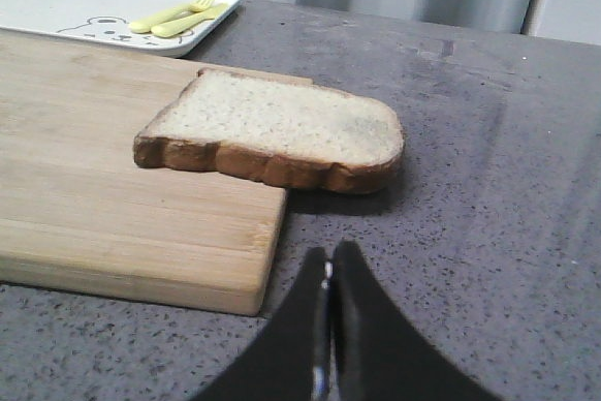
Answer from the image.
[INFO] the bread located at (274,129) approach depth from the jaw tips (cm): 17
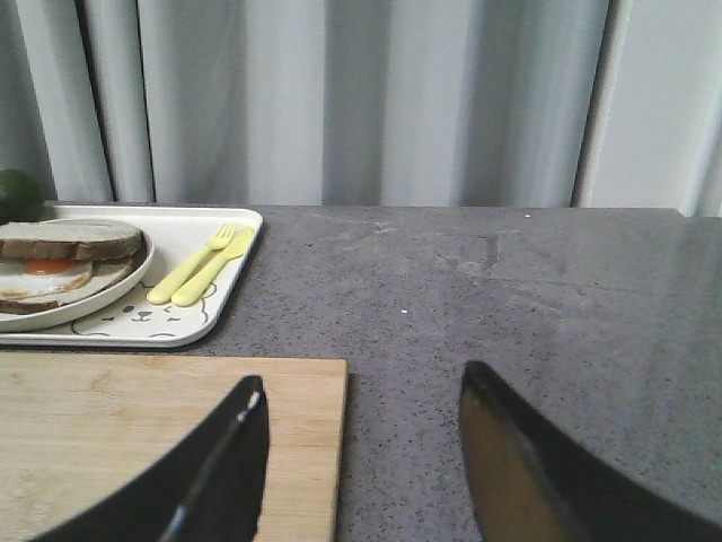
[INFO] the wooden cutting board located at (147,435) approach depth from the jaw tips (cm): 19
